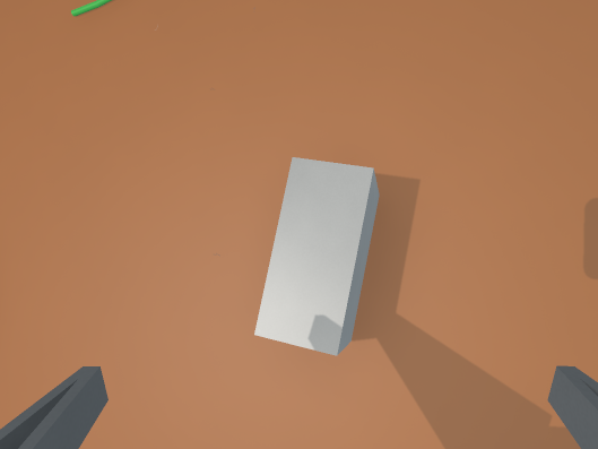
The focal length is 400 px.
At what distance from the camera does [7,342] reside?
0.878 ft

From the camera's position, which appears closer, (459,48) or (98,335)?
(459,48)

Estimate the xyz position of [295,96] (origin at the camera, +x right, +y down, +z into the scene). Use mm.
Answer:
(-2, -78, 245)

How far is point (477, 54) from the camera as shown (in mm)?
221

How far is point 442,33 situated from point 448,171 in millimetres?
82

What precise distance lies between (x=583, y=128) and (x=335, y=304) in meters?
0.159

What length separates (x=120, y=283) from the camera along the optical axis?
0.254 m

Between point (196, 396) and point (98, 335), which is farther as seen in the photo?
point (98, 335)

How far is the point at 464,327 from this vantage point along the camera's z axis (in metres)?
0.200

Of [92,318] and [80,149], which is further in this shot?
[80,149]

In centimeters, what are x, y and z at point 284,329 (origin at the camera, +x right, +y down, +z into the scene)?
(-0.6, 4.6, 17.2)

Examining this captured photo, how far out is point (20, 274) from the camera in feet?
0.899

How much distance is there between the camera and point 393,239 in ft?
0.709

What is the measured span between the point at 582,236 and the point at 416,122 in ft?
0.338

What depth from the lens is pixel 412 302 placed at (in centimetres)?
20.8

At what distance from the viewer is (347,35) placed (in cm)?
24.3

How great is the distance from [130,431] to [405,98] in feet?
0.834
